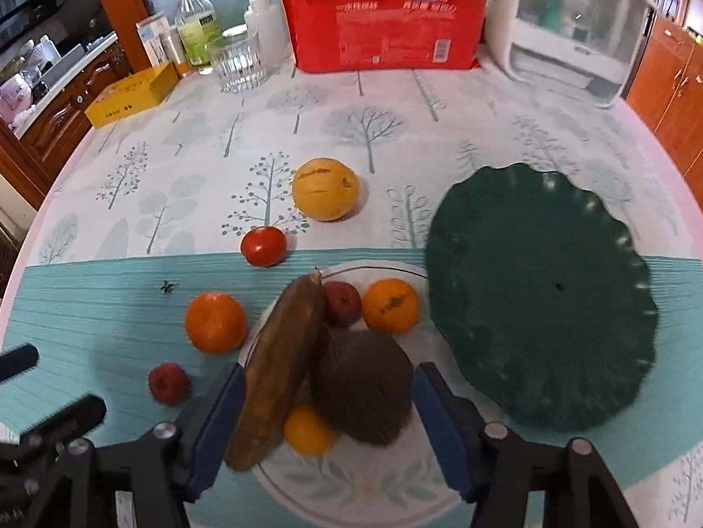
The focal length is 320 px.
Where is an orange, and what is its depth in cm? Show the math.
Position in the image: (390, 302)
Endpoints: (362, 306), (419, 306)
Span in pixels = 419 − 362 = 57 px
Actual span ≈ 3.8 cm
Depth = focal length × actual span ÷ span in pixels = 320 × 3.8 ÷ 57 = 21.3 cm
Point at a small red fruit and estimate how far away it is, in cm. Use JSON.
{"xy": [171, 386], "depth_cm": 19.8}
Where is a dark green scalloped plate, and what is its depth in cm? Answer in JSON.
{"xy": [542, 307], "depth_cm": 21.1}
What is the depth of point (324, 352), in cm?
17.6
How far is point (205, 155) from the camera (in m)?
0.341
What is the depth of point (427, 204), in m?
0.274
